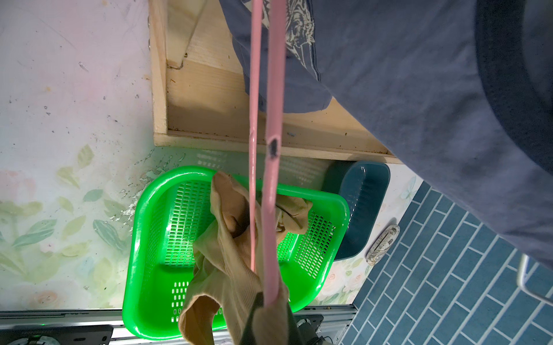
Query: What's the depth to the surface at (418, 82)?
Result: 12.8 cm
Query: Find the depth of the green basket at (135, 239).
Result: 23.6 cm
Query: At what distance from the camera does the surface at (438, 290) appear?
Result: 63.2 cm
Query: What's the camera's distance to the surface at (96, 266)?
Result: 31.7 cm
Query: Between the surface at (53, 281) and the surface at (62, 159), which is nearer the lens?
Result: the surface at (62, 159)
